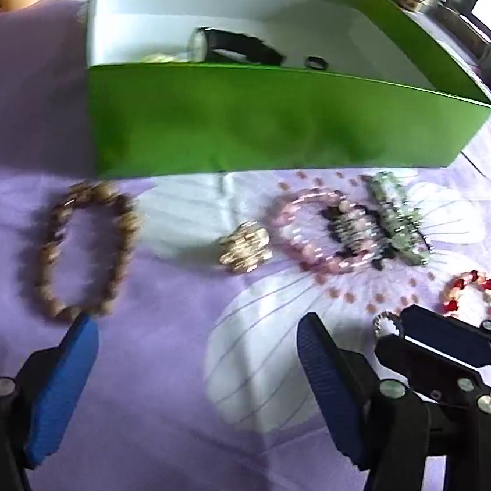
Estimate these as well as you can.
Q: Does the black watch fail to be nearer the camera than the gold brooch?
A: yes
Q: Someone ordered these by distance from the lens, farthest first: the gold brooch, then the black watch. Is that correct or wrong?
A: wrong
